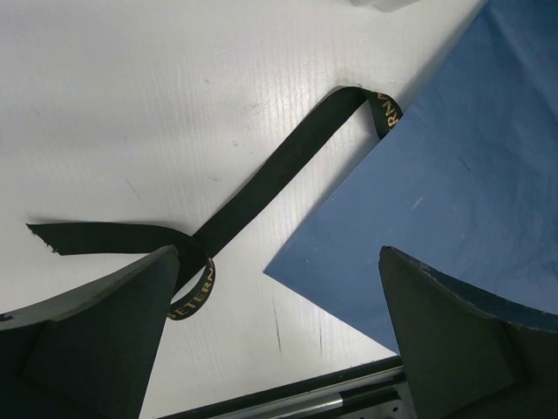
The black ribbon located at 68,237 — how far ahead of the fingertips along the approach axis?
5.8 centimeters.
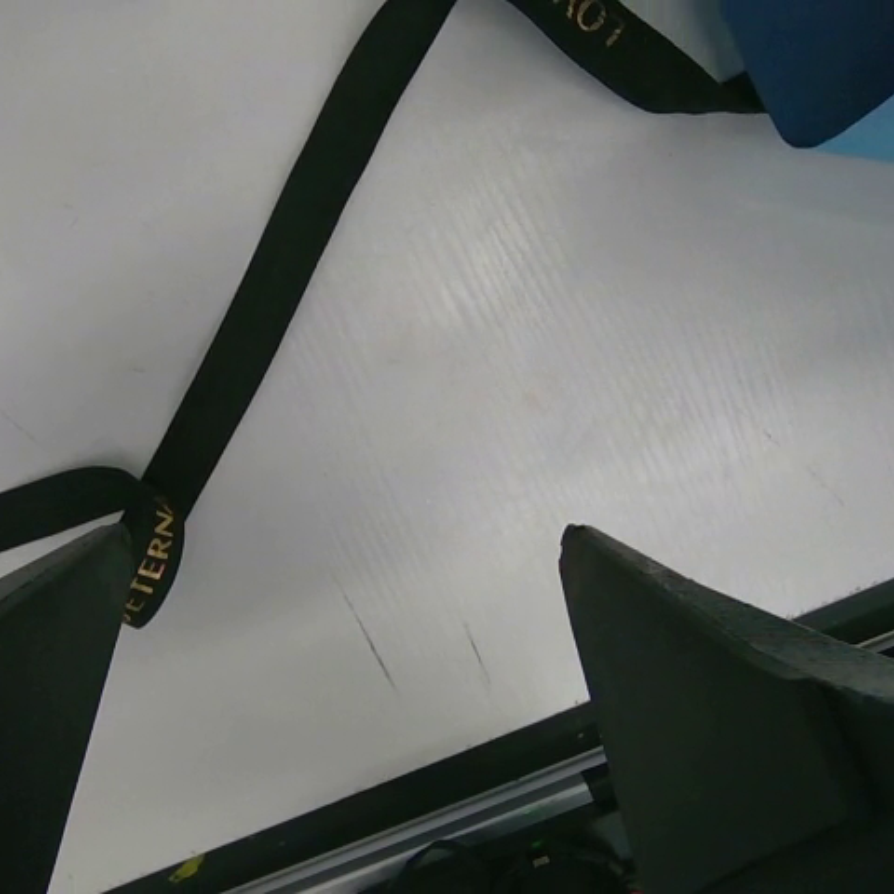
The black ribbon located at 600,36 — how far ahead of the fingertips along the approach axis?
19.1 centimeters.
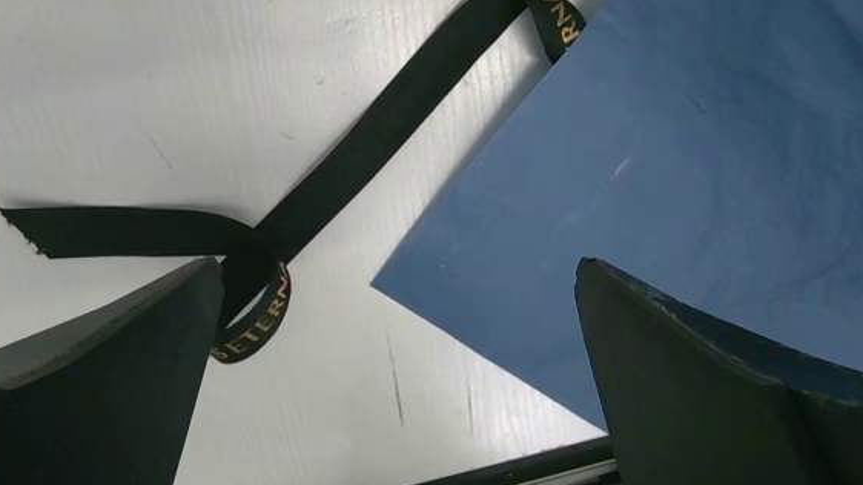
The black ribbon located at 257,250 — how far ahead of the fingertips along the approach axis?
8.2 centimeters.
